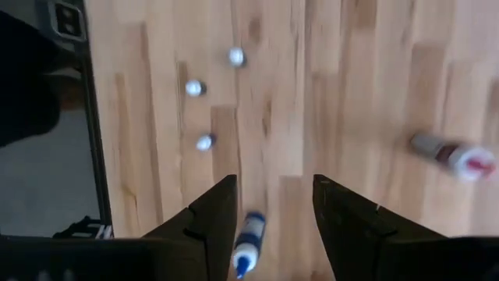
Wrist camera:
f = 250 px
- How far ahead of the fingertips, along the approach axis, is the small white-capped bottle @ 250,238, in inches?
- Around 6.2 in.
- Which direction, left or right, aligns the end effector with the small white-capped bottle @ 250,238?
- Left.
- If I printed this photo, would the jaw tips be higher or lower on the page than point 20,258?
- Higher.
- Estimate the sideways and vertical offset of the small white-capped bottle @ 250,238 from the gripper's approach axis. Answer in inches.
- Left: 0.5 in and down: 6.7 in.
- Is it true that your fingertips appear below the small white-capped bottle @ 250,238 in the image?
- No.
